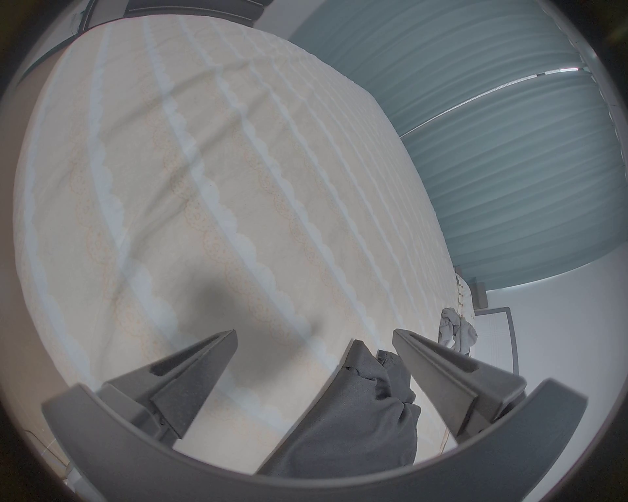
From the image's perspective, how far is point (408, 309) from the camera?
31.6 centimetres

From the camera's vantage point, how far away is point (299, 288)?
0.527ft

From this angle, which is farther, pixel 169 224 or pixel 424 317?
pixel 424 317

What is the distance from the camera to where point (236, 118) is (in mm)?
149

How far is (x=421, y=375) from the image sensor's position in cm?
5.9

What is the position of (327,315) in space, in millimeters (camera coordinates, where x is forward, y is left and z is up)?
(174, -15, -69)

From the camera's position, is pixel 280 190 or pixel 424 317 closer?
pixel 280 190

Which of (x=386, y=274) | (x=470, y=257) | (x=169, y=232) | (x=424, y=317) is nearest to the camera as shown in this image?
(x=169, y=232)

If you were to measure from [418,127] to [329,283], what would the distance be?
5.123ft

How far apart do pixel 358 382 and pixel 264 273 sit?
15.0 centimetres

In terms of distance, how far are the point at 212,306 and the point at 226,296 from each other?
0.042 ft

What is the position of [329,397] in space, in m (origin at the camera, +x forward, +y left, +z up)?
(0.135, -0.016, -0.145)

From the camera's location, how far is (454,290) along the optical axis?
910 millimetres

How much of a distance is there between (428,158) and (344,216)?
144.5 cm

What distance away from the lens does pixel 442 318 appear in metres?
0.509

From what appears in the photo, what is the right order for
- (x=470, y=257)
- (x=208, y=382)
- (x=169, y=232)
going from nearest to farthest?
(x=208, y=382) < (x=169, y=232) < (x=470, y=257)

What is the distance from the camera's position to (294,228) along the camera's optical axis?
0.173m

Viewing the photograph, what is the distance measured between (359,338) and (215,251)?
191 mm

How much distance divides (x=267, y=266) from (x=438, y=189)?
1.611m

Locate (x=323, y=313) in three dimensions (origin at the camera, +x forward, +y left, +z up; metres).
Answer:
(0.172, -0.011, -0.065)

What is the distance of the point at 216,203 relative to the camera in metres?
0.124

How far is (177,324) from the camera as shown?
86 millimetres

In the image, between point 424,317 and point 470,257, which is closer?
point 424,317
